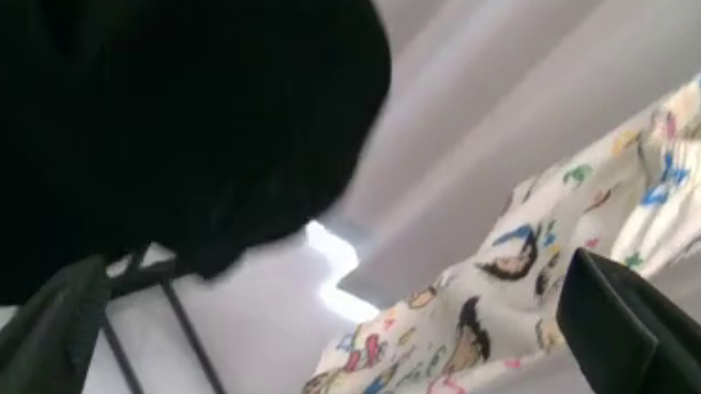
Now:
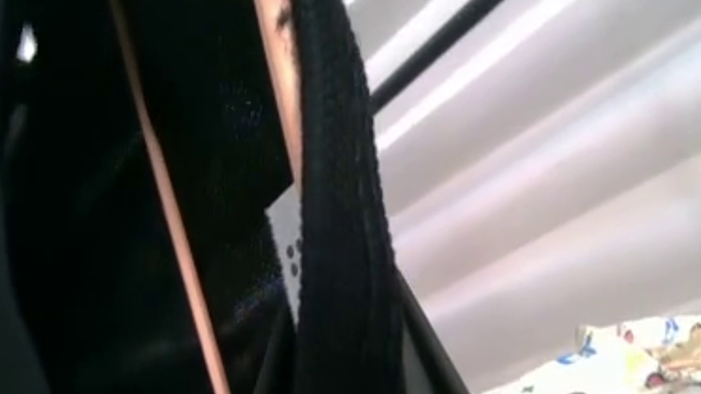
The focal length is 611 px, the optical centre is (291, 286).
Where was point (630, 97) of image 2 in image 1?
out of view
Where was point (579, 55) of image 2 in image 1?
out of view
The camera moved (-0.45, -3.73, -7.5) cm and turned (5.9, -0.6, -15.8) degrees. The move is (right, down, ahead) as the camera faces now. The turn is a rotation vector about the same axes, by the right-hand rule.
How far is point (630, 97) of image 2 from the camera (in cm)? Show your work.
Same point in image 1: out of view, so can't triangulate
Depth by eye ≈ 94.4 cm
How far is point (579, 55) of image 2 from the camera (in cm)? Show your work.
Same point in image 1: out of view, so can't triangulate
Depth by eye ≈ 101.0 cm
